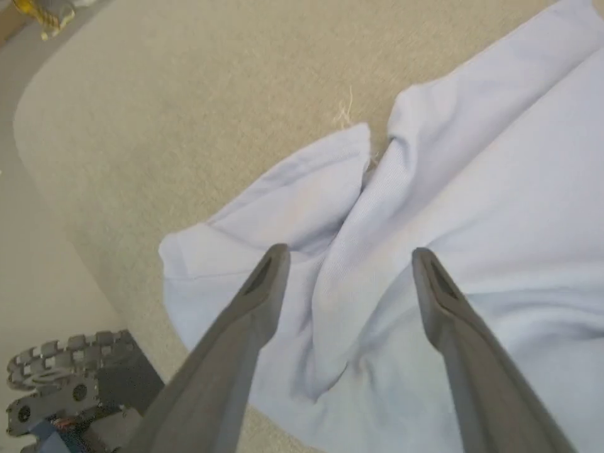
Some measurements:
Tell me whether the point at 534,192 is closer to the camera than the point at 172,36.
Yep
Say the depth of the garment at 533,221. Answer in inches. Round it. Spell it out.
Seven inches
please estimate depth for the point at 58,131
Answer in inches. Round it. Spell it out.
Thirteen inches
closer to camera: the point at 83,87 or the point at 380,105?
The point at 380,105
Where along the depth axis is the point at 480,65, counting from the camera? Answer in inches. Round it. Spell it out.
Eight inches
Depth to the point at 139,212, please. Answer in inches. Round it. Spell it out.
Ten inches
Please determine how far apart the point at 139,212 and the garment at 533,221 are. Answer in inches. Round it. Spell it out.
Eleven inches
